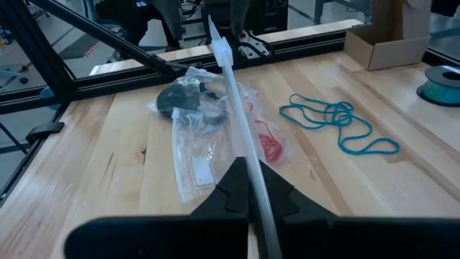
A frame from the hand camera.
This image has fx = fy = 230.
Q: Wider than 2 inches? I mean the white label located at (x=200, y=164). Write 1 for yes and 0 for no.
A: 0
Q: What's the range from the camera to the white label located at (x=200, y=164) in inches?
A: 12.3 inches.
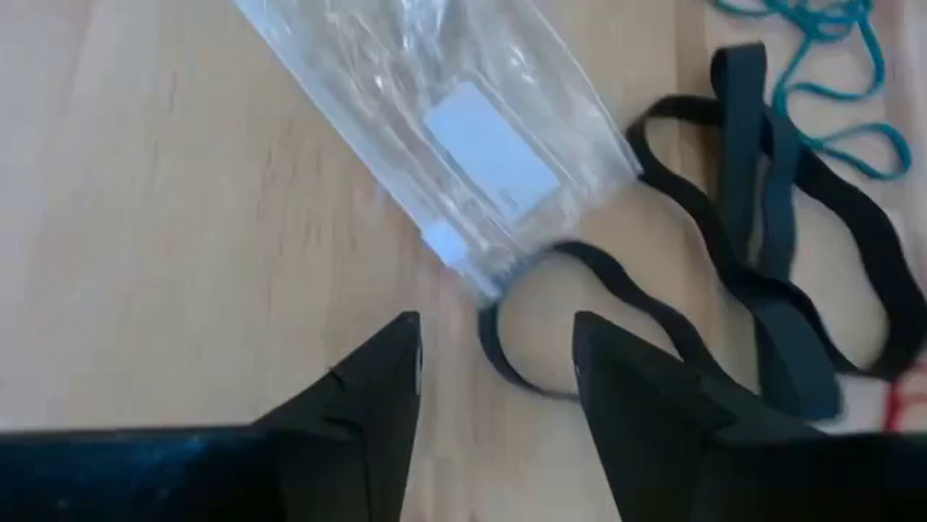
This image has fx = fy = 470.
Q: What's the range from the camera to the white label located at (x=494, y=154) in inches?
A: 6.9 inches.
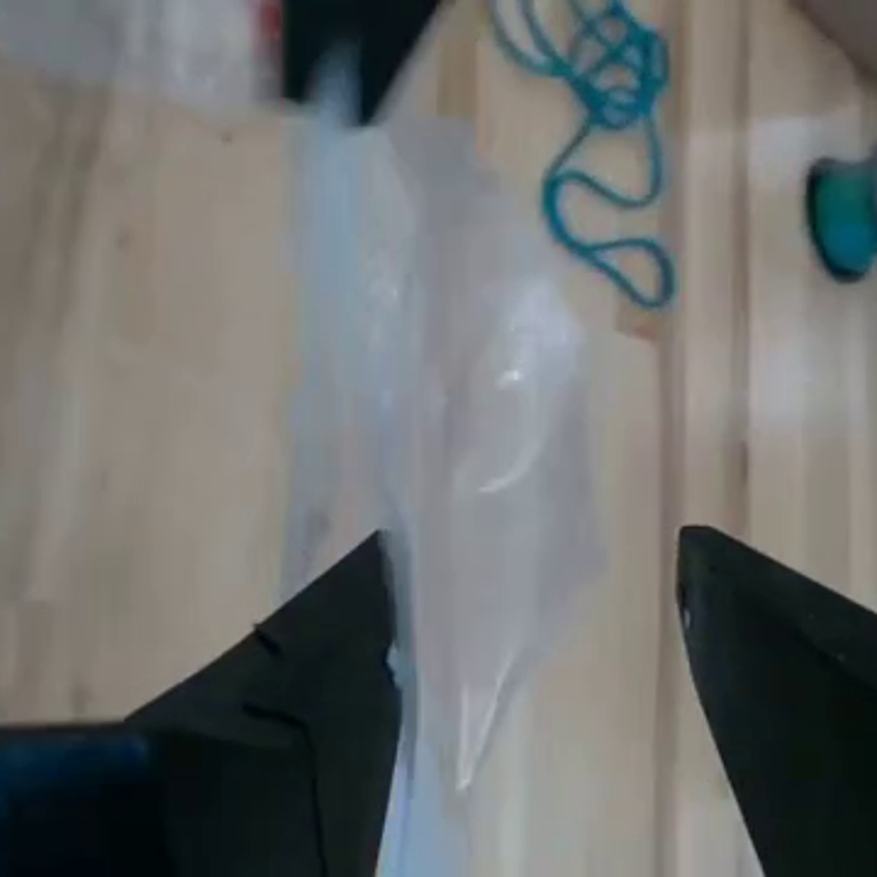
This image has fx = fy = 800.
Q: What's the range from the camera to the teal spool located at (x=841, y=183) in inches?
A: 15.3 inches.
